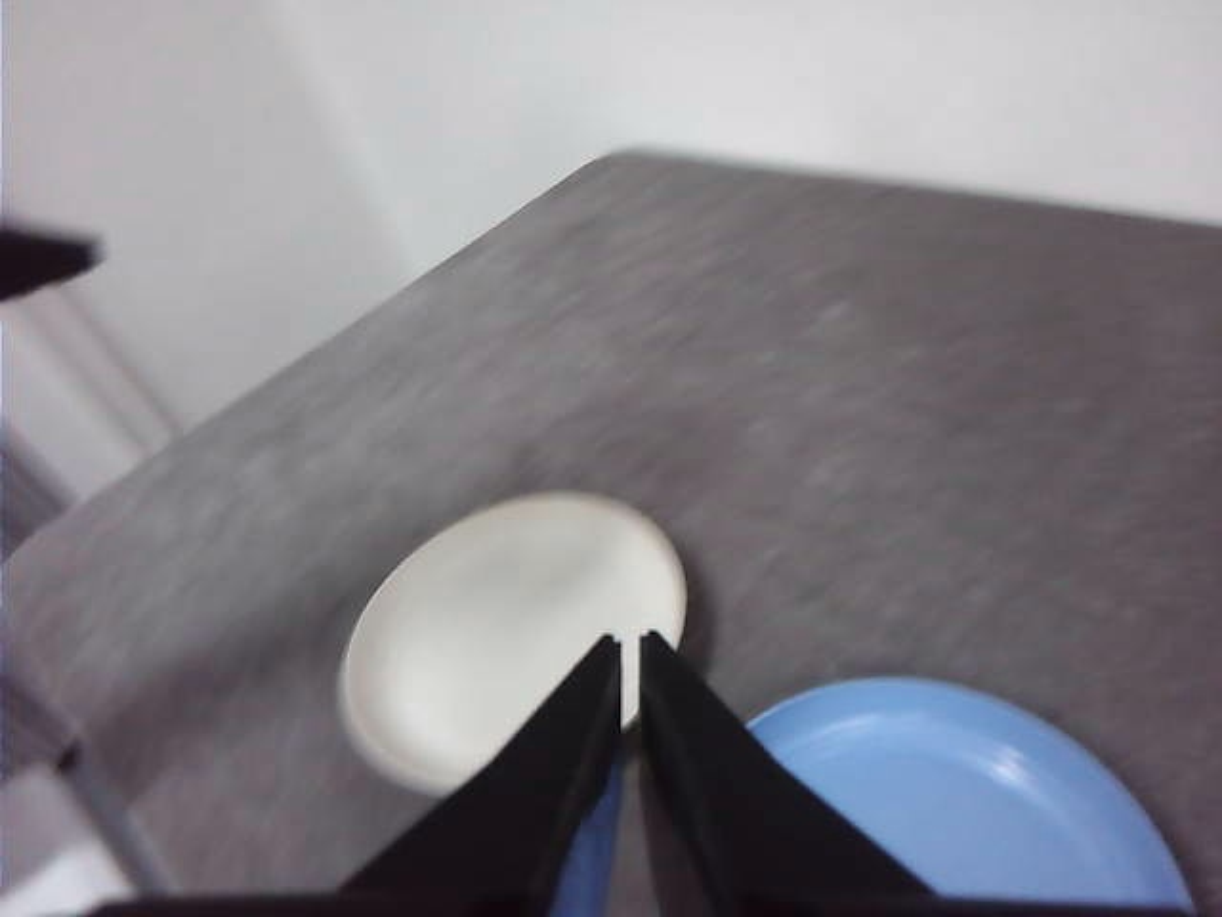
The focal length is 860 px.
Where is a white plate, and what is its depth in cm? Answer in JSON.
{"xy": [478, 625], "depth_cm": 51.9}
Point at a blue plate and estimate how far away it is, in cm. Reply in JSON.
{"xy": [982, 797], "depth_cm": 37.8}
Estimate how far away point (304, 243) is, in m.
1.403
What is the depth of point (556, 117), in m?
1.033
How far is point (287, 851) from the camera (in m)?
0.447
